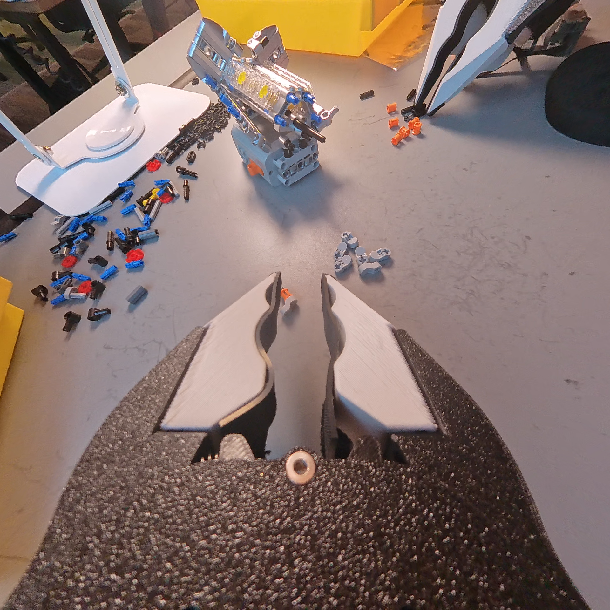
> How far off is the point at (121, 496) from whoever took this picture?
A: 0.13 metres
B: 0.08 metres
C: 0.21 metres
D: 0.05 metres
D
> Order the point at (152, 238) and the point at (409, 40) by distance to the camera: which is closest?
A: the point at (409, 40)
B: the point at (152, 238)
B
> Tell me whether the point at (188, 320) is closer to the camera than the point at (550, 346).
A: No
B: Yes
A
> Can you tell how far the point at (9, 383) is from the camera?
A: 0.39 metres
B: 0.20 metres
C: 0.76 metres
B
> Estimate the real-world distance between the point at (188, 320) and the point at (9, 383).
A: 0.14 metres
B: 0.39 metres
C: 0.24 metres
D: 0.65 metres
A
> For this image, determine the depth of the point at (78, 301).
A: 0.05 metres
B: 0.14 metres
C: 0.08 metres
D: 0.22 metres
D
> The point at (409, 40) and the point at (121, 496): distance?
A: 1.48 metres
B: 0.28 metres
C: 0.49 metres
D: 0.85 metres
C
